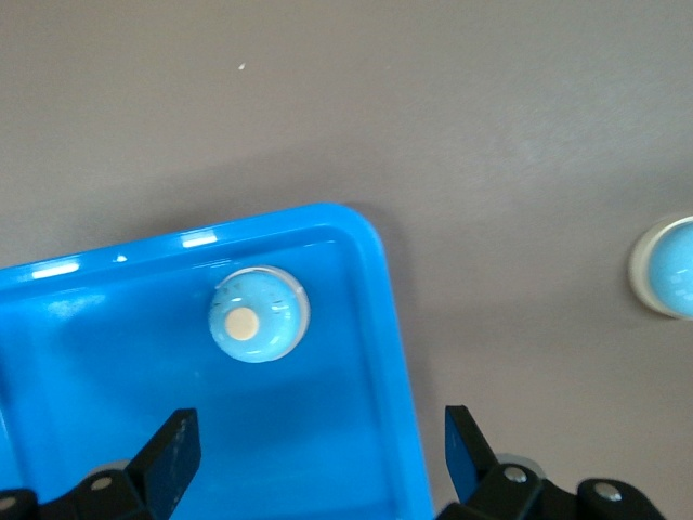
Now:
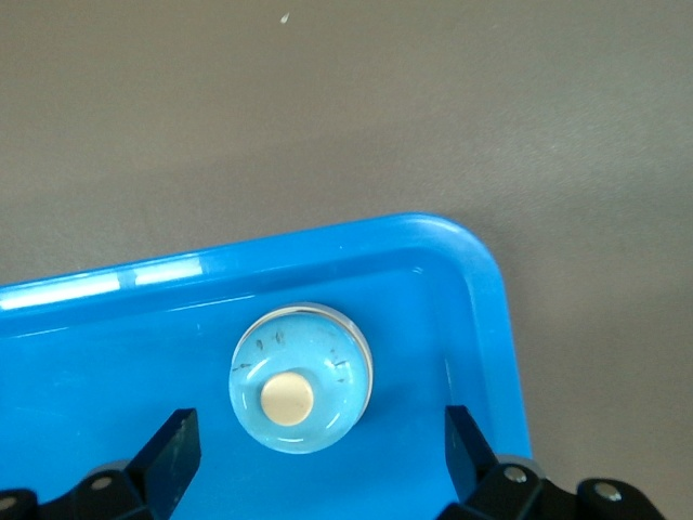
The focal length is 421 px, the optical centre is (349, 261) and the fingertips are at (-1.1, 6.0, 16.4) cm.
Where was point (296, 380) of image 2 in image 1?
[247, 312]
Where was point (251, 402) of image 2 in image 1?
[219, 326]
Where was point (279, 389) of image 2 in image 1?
[236, 318]
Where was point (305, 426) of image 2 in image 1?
[254, 341]
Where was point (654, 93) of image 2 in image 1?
[502, 114]
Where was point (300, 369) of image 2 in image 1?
[250, 306]
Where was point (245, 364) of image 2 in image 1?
[216, 303]
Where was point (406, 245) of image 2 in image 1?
[321, 225]
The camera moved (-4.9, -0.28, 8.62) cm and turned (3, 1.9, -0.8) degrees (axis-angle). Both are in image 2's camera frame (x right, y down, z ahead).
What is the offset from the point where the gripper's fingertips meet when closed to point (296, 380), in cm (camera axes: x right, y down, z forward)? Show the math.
In image 1: (247, 312)
Lens distortion: small
Corrected for the turn = (247, 312) rotated by (-3, -1.9, 0.8) degrees = (230, 334)
Shift in x = 230 - 296 = -66 px
Pixels from centre = 230 - 349 = -119 px
Depth = (focal length · move right - pixels from centre · move ahead) / shift = (421 · (-4.9) - (-119) · 8.62) / (-66) = (-2062.9 - (-1025.78)) / (-66) = -1037.12 / (-66) = 15.7 cm
Right of the camera = (x - centre x) · depth / focal length = (296 - 349) · 15.7 / 421 = -2.0 cm
Down from the camera = (y - centre y) · depth / focal length = (380 - 261) · 15.7 / 421 = 4.4 cm
Offset = (right, down, depth) - fingertips = (-2.0, 4.4, 15.7) - (-1.1, 6.0, 16.4) = (-0.9, -1.6, -0.7) cm
Between the fingers? maybe
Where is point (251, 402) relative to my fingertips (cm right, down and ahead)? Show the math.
In image 1: (219, 326)
Lens distortion: small
Corrected for the turn = (219, 326) rotated by (-3, -1.9, 0.8) degrees = (201, 348)
Shift in y = 348 - 402 = -54 px
Pixels from centre = 348 - 261 = 87 px
Depth = (focal length · move down - pixels from centre · move ahead) / shift = (421 · (-0.28) - 87 · 8.62) / (-54) = (-117.88 - 749.94) / (-54) = -867.82 / (-54) = 16.1 cm
Right of the camera = (x - centre x) · depth / focal length = (251 - 349) · 16.1 / 421 = -3.7 cm
Down from the camera = (y - centre y) · depth / focal length = (402 - 261) · 16.1 / 421 = 5.4 cm
Offset = (right, down, depth) - fingertips = (-3.7, 5.4, 16.1) - (-1.1, 6.0, 16.4) = (-2.6, -0.6, -0.3) cm
Between the fingers? maybe
